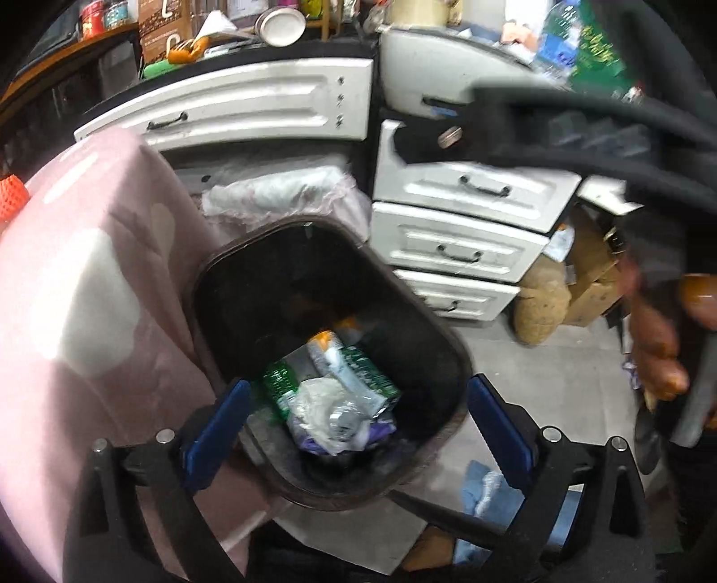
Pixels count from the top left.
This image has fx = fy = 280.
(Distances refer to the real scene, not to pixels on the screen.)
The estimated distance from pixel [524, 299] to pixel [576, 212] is 0.459 m.
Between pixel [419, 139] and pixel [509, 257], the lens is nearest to pixel [419, 139].
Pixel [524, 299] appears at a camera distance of 0.761 m.
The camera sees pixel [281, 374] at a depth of 0.476 m.
